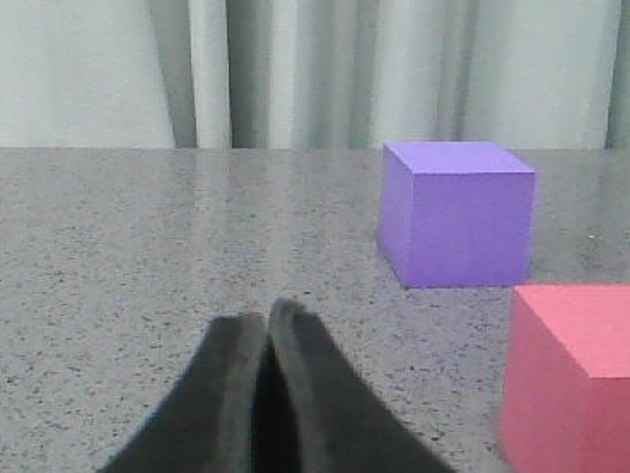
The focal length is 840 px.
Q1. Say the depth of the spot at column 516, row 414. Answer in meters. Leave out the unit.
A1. 0.285

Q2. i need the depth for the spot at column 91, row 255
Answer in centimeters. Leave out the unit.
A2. 44.4

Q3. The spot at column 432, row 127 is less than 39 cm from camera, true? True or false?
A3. False

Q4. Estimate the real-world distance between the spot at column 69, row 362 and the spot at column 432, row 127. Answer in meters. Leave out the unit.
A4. 0.428

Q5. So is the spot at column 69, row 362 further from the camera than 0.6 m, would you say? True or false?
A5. False

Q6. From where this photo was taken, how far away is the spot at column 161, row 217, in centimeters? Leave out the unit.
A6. 50.6

